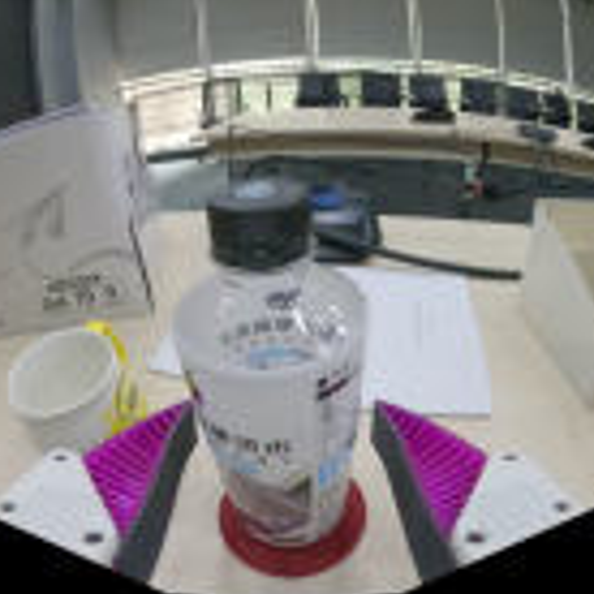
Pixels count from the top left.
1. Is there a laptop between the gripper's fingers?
No, there isn't.
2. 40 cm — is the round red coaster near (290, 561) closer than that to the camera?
yes
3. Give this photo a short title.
Gripper Reaching for a Bottle
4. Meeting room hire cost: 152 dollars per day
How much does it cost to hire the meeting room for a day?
152 dollars
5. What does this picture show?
A gripper with purple ribbed fingers is positioned around a clear bottle with a black cap on a light table, with a mug, papers and boxes nearby and rows of dark chairs in the background.
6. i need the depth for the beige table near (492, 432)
24.2 cm
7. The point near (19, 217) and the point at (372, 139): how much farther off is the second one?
115.7 cm
